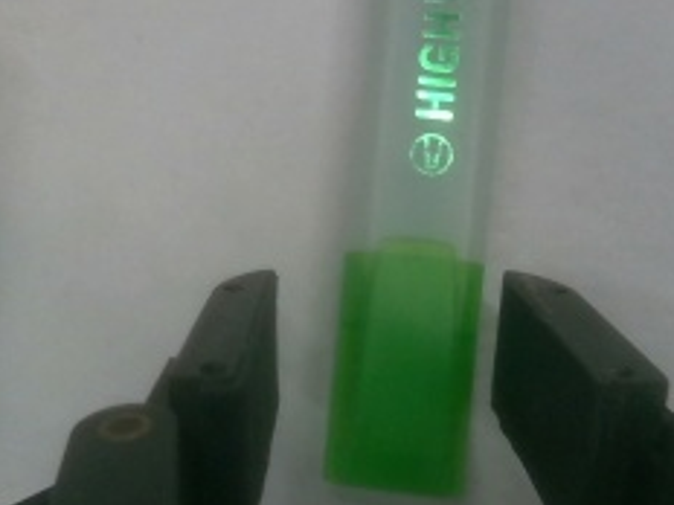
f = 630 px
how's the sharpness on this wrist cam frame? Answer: Soft and a bit blurry
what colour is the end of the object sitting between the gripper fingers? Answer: It's green.
What depth would a depth sensor at the camera report for the spot at pixel (367, 503)? Give it in cm. Tell me briefly. Answer: 11.5 cm from the camera.
What depth does the camera see the spot at pixel (219, 474) at? Give it in cm. Tell me briefly. Answer: Roughly 7.0 cm from the viewpoint.
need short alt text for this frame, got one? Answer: Green-ended translucent pen between dark gripper fingers
The spot at pixel (210, 320) vs the spot at pixel (483, 193): is the first one farther from the camera? (Y/N) Answer: N
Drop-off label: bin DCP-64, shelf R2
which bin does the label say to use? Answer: The label says bin DCP-64.
